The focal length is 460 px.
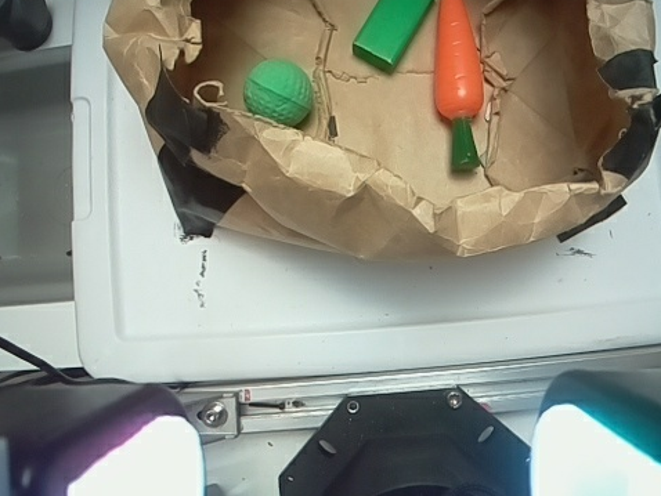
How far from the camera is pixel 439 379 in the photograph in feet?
0.903

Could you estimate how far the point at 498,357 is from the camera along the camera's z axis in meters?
0.275

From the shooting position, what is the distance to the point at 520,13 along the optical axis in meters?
0.277

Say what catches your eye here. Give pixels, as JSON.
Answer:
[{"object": "bench", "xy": [387, 294]}]

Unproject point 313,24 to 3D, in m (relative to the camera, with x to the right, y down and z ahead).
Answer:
(-0.011, -0.143, 0.289)

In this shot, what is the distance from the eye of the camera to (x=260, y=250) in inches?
11.28

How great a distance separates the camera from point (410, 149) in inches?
10.92

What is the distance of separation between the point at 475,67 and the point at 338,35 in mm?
88

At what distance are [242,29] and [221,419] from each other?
0.804ft

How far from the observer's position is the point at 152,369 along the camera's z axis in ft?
0.930

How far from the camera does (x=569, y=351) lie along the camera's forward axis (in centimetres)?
27.3

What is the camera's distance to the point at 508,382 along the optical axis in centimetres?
27.4

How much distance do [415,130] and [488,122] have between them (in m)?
0.045

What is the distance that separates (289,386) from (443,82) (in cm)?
20.7

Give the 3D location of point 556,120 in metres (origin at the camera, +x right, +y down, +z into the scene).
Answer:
(0.137, -0.077, 0.268)
